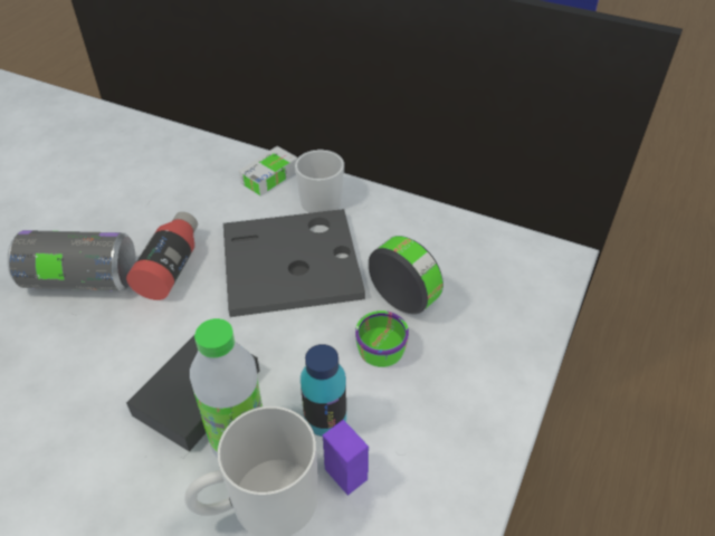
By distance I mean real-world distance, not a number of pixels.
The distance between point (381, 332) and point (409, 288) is 5.7 cm.
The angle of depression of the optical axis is 46°.
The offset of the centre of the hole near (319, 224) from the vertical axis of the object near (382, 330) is 19.5 cm.
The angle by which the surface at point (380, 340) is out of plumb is 90°.
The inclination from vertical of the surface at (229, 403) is 0°.
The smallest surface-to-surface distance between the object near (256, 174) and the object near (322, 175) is 3.7 cm.
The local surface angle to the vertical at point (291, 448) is 2°.
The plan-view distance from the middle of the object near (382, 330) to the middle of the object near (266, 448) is 19.4 cm.
